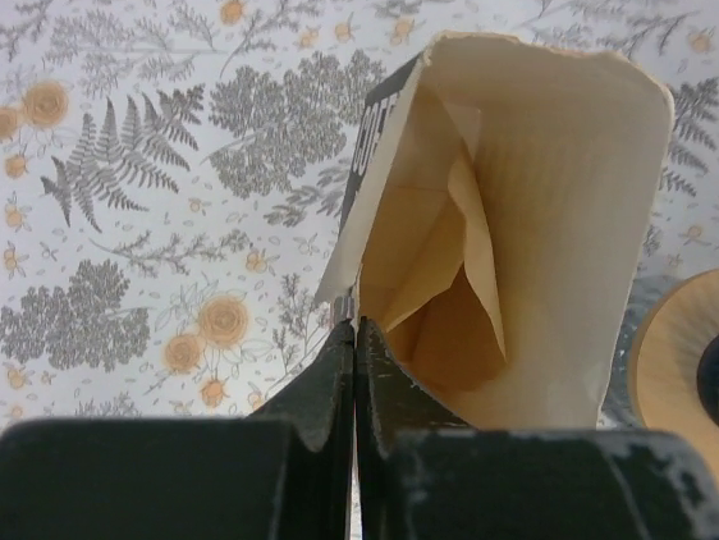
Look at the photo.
Prompt: What is the distance between the camera and the point at (178, 170) (centimeters)?
Response: 40.1 centimeters

Prompt: Compare the point at (221, 337) with the point at (568, 277): which one is closer to the camera?
Response: the point at (568, 277)

Prompt: What's the z-distance of the point at (51, 146) from the camera (centimeters)?
Response: 41.3 centimeters

Prompt: distance from camera to the point at (686, 53) (centimeters)?
Response: 36.6 centimeters

Prompt: what depth is the point at (184, 205) at
In centimeters, please.
Response: 39.8 centimeters

Prompt: Please tell me the depth of the point at (138, 309) as seen from the camera. In centimeters, please.
Response: 39.7 centimeters

Prompt: Distance from the point at (138, 309) to the point at (184, 205) (centimeters)?
Response: 9.0 centimeters

